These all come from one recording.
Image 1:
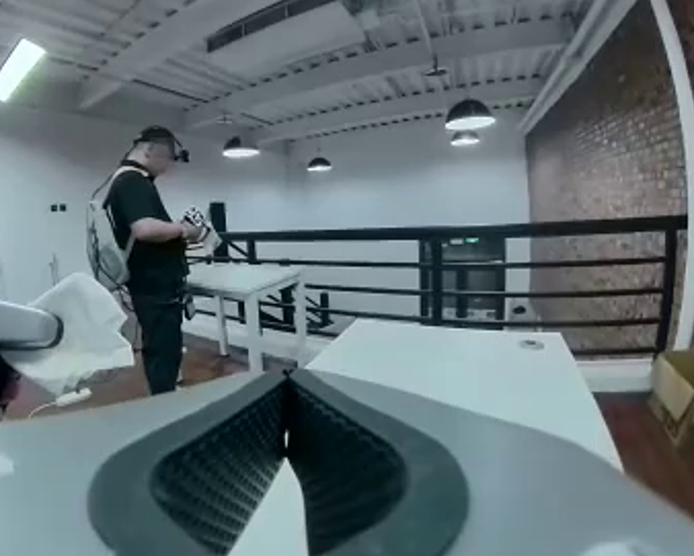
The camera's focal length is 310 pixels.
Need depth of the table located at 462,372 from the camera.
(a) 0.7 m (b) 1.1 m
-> a
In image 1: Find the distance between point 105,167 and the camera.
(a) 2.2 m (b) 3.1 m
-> b
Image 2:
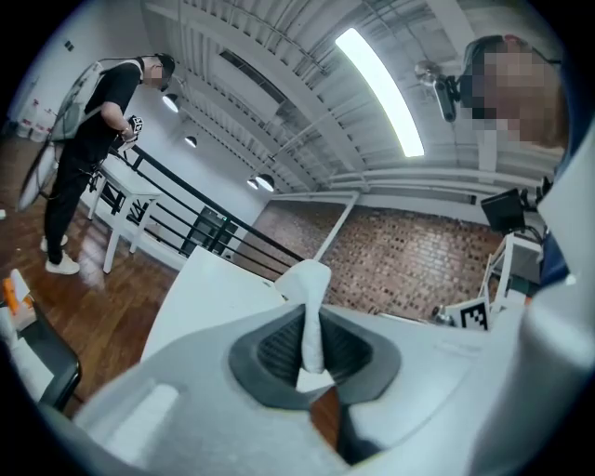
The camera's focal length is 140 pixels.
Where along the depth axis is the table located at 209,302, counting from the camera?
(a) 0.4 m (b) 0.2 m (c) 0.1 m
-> a
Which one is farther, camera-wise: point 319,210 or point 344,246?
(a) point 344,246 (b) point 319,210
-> b
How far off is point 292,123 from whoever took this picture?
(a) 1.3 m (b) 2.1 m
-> b
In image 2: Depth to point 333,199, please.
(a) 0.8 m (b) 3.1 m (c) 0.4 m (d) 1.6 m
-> b
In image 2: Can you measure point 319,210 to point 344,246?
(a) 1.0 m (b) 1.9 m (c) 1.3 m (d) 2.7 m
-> c
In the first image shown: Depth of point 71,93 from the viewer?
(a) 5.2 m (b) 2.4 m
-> b
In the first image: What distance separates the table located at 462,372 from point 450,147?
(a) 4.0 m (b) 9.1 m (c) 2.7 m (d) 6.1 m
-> d
